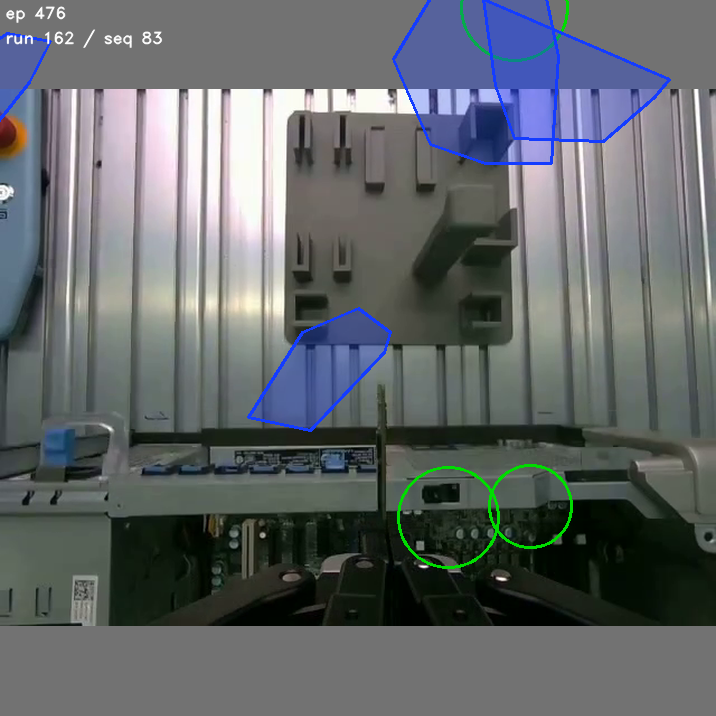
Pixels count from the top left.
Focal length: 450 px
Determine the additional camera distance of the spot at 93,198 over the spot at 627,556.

About 9 centimetres further away.

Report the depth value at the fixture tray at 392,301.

It's about 40 centimetres away.

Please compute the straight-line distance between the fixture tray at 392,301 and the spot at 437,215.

Estimated: 9 centimetres.

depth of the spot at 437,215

Roughly 41 centimetres.

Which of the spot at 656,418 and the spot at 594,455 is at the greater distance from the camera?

The spot at 656,418 is the farther one.

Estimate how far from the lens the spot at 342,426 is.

Roughly 40 centimetres from the viewpoint.

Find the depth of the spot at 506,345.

41 centimetres.

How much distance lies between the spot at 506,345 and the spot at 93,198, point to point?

About 41 centimetres.

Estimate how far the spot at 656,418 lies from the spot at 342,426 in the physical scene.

The distance is about 29 centimetres.

